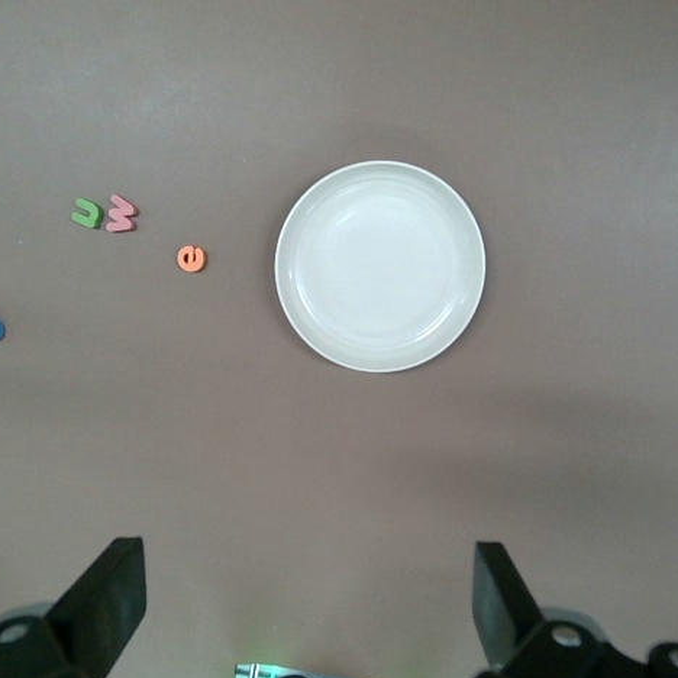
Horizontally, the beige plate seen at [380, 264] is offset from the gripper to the right.
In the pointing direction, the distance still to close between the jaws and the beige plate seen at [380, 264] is 39.6 cm.
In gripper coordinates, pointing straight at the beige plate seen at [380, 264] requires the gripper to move up.
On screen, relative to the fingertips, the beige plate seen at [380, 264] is higher.
